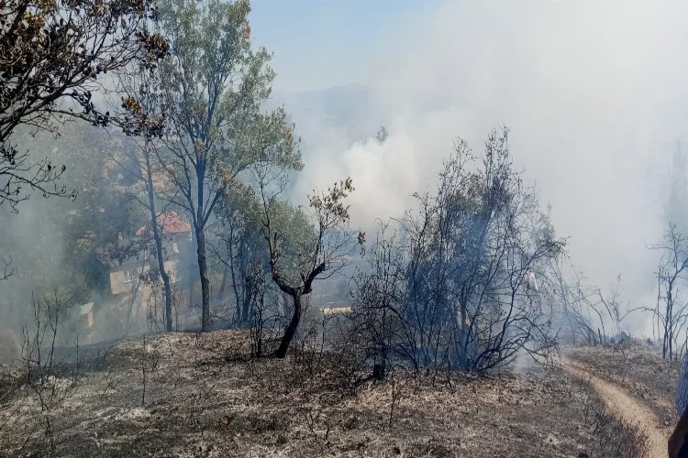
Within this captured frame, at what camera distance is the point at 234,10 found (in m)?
18.9

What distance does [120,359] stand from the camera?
1189 cm

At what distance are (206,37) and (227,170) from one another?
5437mm

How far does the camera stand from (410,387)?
1006 centimetres

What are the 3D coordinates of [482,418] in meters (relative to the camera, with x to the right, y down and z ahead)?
(2.49, 3.42, 8.50)

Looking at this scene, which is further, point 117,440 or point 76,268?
point 76,268

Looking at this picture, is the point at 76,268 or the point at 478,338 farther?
the point at 76,268

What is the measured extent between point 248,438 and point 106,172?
2792 cm

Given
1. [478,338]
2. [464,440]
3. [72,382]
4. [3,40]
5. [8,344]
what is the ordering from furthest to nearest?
[8,344] → [478,338] → [72,382] → [464,440] → [3,40]

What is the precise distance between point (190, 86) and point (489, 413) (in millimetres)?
16594

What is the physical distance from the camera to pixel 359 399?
902cm

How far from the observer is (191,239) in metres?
42.4

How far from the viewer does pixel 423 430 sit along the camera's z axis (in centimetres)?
766

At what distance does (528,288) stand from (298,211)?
55.3ft

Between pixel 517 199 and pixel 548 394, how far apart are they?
6.10 metres

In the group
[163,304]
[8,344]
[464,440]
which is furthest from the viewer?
[163,304]

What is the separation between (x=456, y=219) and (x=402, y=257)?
398cm

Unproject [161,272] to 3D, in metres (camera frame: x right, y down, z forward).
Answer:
(-9.54, 2.28, 24.67)

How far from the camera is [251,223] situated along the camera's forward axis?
77.4ft

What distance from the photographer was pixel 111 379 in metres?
10.0

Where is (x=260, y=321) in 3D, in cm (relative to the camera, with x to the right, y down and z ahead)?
(-205, 229, 1161)

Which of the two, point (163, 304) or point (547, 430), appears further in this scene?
point (163, 304)

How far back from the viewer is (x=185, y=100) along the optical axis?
1928 centimetres
